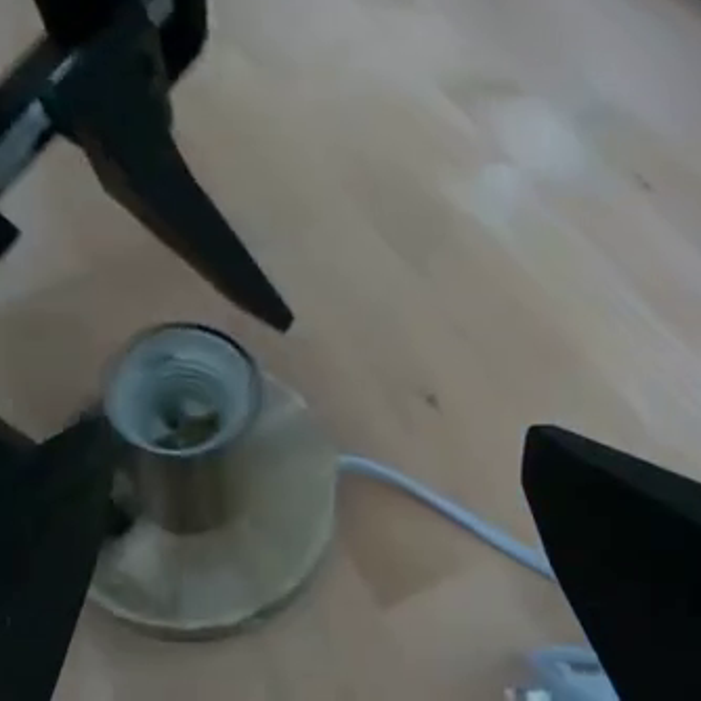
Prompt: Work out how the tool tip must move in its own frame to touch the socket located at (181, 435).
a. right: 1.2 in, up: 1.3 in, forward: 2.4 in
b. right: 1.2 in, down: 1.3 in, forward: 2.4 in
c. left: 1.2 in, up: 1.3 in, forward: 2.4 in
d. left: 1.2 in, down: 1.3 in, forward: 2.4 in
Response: d.

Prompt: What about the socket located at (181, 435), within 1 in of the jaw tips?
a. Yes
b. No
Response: b.

